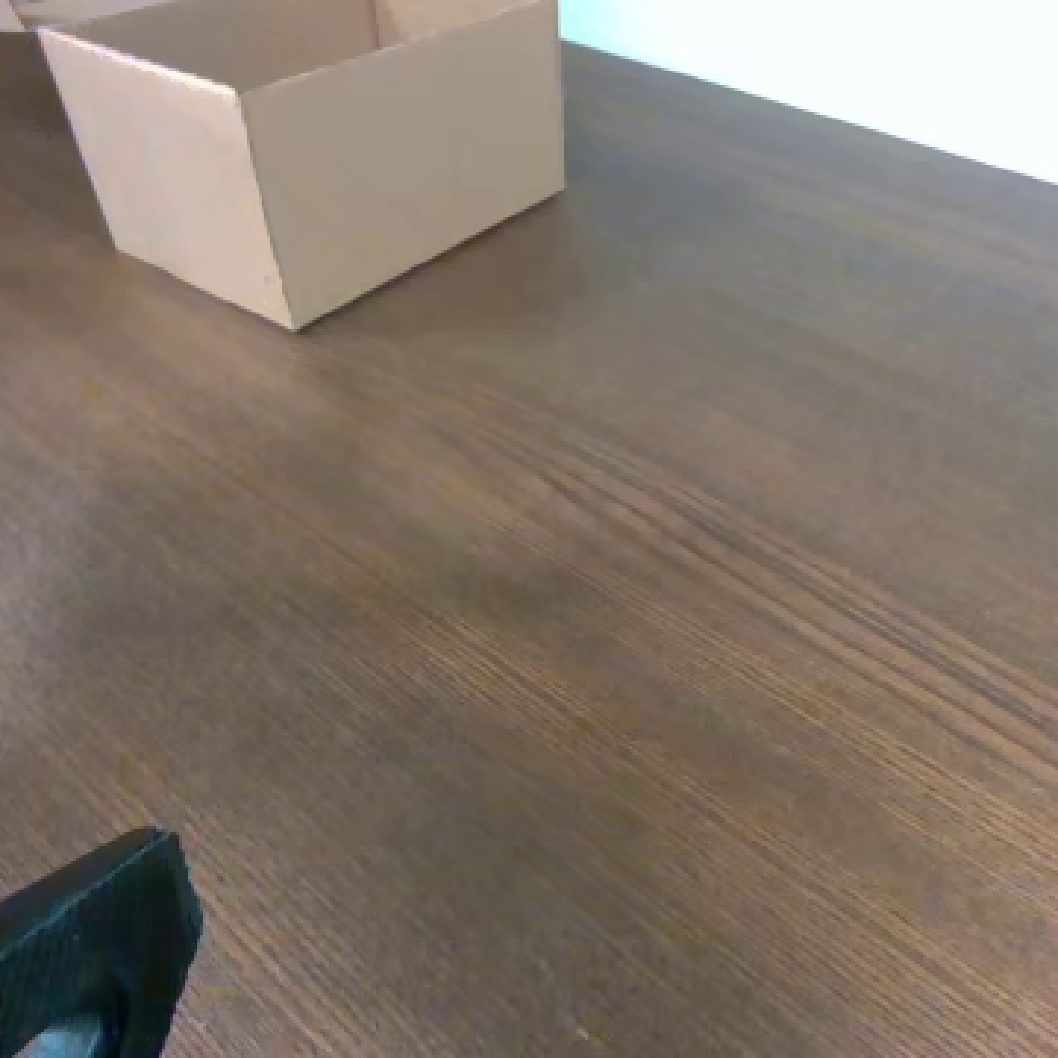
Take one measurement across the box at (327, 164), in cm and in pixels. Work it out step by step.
True size ≈ 23.0 cm
Edges: (89, 164), (562, 164)
Size in pixels = 562 − 89 = 473 px
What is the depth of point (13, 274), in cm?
45.5
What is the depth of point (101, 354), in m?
0.41
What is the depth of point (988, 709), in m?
0.29
